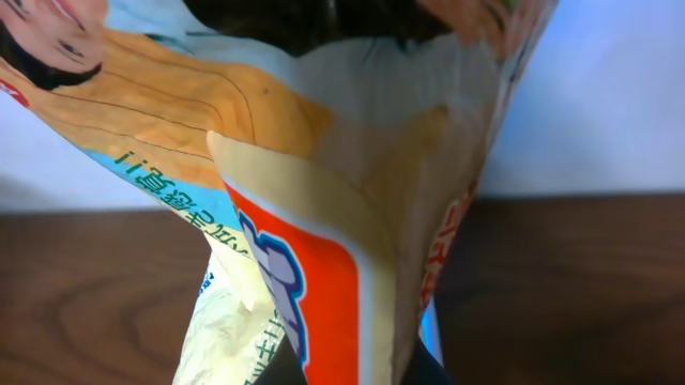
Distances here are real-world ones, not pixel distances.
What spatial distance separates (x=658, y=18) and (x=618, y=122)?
0.062 meters

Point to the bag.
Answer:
(320, 203)

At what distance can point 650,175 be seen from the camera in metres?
0.222

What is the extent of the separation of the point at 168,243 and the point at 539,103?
30.6 centimetres

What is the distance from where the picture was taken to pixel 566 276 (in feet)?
0.721

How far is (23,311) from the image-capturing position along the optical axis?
1.010 feet

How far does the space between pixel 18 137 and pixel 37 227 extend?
14.6 cm

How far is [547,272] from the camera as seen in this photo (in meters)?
0.224

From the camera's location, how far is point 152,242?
317 mm

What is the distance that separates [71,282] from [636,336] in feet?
1.410

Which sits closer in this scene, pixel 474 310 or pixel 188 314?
pixel 474 310

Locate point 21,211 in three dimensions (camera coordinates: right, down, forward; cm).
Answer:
(-35.8, 2.3, 38.8)

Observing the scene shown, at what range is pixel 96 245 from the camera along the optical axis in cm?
33.2

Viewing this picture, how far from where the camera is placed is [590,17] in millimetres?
143

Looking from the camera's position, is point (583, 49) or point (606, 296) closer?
point (583, 49)

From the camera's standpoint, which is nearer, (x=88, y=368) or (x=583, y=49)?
(x=583, y=49)

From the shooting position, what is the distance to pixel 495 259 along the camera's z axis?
23.6cm

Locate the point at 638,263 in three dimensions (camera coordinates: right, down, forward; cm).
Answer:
(18.6, 4.5, 21.4)
